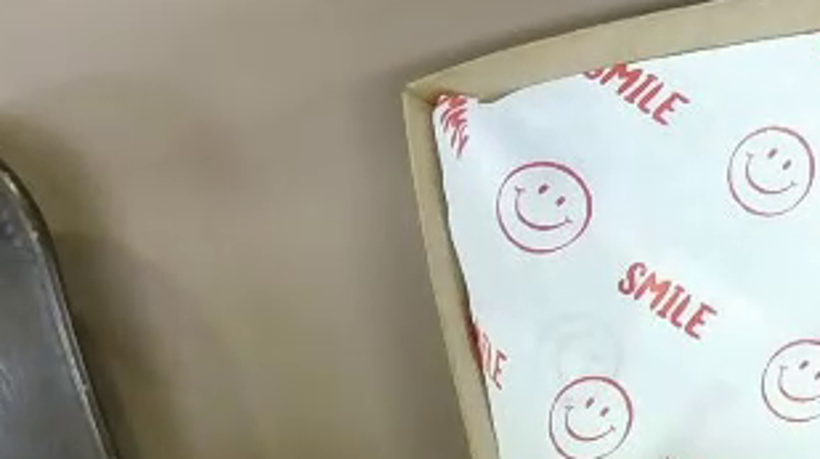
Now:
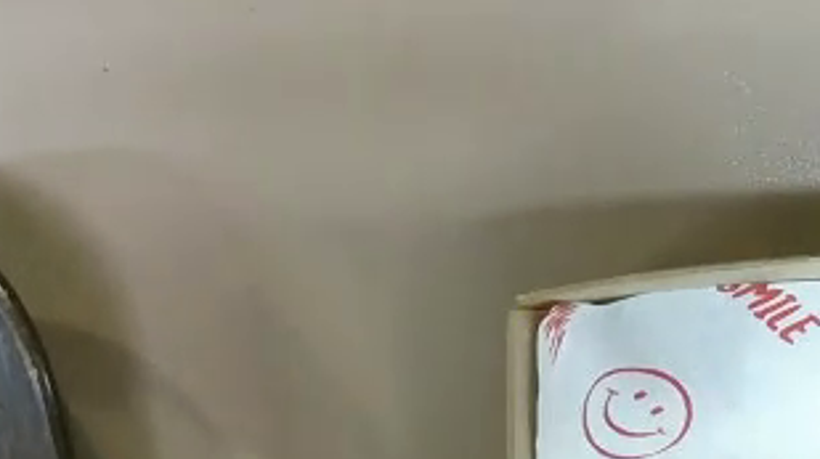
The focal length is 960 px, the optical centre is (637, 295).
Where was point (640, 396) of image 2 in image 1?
[544, 190]
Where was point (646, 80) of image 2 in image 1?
out of view
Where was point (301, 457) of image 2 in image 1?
[271, 303]
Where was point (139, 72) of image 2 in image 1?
[107, 7]
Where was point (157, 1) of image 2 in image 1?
out of view
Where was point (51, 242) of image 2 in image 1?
[49, 160]
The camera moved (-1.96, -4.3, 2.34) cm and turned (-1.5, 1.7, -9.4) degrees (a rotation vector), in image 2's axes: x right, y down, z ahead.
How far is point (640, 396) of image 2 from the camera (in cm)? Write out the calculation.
Match in image 1: (544, 190)
Lens distortion: small
Without the rotation = (544, 190) rotated by (1.5, -1.7, 9.4) degrees = (536, 148)
Parallax in y = 148 - 396 = -248 px
Pixels from centre = 148 - 295 = -147 px
Depth = (focal length · move down - pixels from centre · move ahead) / parallax = (960 · (-4.3) - (-147) · 2.34) / (-248) = (-4128 - (-343.98)) / (-248) = -3784.02 / (-248) = 15.3 cm
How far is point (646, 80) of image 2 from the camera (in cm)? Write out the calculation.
Match in image 1: out of view, so can't triangulate
Depth by eye ≈ 14.7 cm
